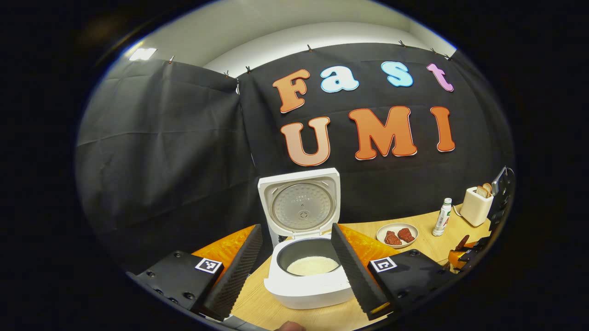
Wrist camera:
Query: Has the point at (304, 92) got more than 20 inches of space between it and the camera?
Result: yep
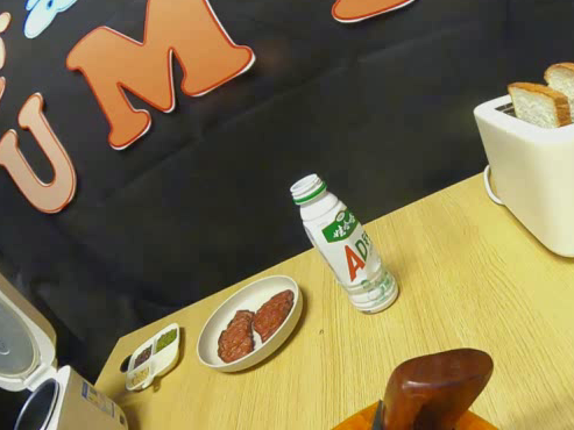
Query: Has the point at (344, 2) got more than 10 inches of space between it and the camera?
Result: yep
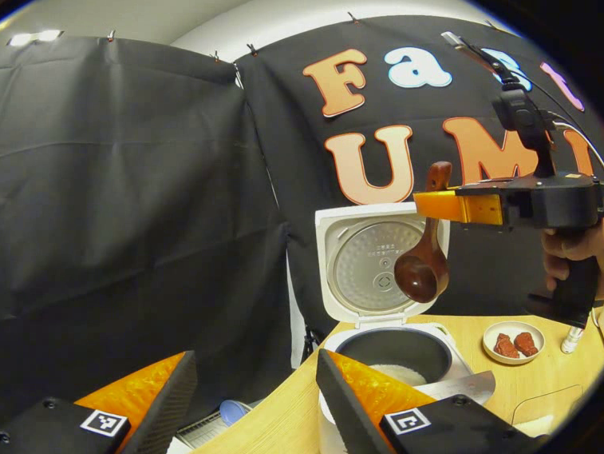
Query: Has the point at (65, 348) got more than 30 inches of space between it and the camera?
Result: nope
